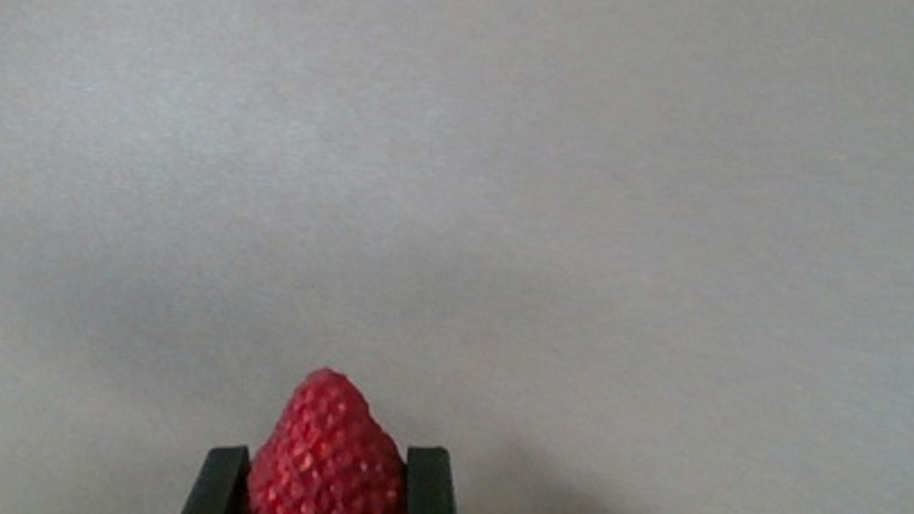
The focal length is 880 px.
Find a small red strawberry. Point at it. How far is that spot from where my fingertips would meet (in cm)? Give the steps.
Where the fingertips would meet: pixel (328, 497), depth ≈ 16.4 cm
Small red strawberry: pixel (326, 478), depth ≈ 13.7 cm
Forward = object depth − fingertip depth = 13.7 − 16.4 = -2.7 cm
Right of the fingertips ≈ 0.2 cm
Down from the fingertips ≈ -1.3 cm
Total distance = √(forward² + right² + down²) = √((-2.7)² + 0.2² + (-1.3)²) = 3.0 cm
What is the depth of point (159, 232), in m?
0.235
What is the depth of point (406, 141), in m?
0.219
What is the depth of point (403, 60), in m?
0.223
